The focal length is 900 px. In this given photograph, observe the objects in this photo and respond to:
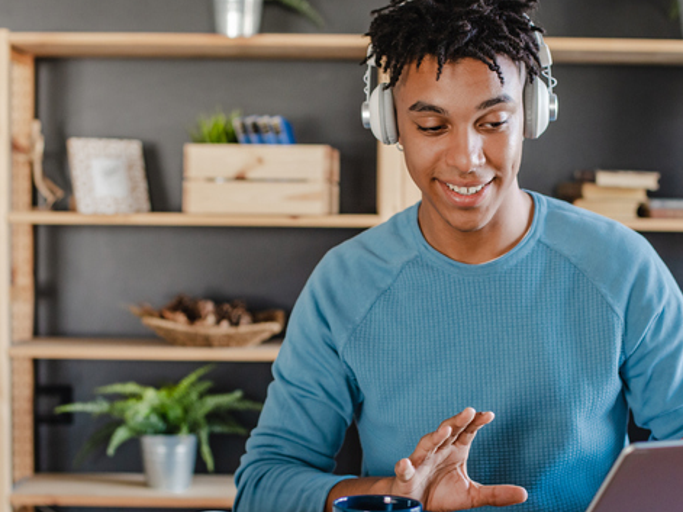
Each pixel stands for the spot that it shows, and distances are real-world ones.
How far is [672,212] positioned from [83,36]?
1.70 meters

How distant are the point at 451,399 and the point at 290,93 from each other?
167 cm

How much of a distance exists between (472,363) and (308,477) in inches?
11.9

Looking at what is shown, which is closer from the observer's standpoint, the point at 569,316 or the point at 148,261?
the point at 569,316

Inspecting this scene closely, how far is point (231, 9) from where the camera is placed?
2.46 m

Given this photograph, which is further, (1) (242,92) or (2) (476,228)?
(1) (242,92)

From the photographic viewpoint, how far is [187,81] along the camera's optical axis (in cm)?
277

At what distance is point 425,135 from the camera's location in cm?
131

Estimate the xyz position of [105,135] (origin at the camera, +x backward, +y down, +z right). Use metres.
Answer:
(-2.78, -0.37, -0.73)

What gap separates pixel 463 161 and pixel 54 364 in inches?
75.4

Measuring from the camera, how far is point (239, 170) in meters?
2.48

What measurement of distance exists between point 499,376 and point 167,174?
1740mm

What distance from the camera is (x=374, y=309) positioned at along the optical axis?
4.43 ft

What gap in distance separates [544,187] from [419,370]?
5.21 feet

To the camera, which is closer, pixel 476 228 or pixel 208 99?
pixel 476 228

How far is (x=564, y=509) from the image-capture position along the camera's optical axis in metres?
1.25

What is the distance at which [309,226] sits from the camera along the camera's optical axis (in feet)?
8.82

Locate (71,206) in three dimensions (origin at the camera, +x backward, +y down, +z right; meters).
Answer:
(-2.77, -0.15, -0.83)

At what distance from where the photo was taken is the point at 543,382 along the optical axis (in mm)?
1275

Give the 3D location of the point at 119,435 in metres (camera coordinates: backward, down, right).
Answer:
(-2.46, 0.50, -0.61)

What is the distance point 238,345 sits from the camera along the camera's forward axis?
247cm
